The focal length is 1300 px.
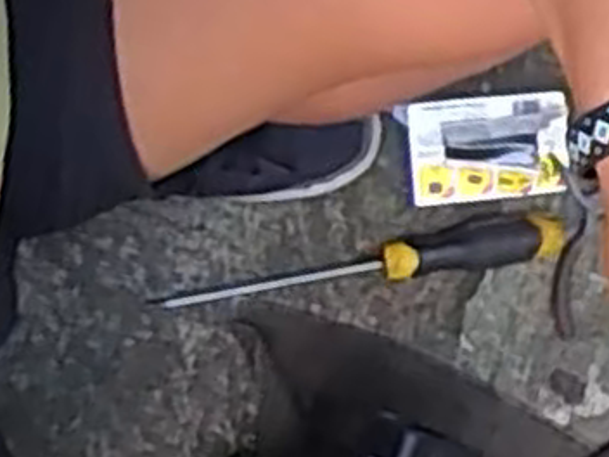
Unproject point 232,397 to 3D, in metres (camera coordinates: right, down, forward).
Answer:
(-0.044, 0.104, 0.806)

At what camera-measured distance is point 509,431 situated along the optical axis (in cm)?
80.6

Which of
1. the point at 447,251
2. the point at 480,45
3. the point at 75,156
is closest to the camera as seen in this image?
the point at 480,45

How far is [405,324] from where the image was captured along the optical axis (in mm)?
813

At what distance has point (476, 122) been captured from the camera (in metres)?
0.80

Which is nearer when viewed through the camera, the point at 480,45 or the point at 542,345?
the point at 480,45

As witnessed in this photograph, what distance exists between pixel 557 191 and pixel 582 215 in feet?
0.07

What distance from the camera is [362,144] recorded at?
779 millimetres

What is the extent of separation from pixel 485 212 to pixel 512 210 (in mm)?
17

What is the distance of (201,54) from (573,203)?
1.323ft

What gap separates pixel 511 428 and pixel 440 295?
95mm

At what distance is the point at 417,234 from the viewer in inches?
31.67

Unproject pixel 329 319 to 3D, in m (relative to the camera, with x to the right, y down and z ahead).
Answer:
(0.016, 0.056, 0.808)

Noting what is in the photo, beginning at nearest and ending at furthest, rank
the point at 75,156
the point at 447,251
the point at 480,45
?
the point at 480,45, the point at 75,156, the point at 447,251

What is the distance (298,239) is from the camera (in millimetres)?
807

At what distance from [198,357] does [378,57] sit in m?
0.38

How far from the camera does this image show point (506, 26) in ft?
1.42

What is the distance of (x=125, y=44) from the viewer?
46.7 cm

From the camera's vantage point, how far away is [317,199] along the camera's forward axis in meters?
0.81

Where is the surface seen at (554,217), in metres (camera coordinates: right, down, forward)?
(0.156, -0.007, 0.803)

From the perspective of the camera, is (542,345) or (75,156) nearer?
(75,156)

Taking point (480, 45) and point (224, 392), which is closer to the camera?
point (480, 45)

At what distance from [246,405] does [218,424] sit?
0.067 ft
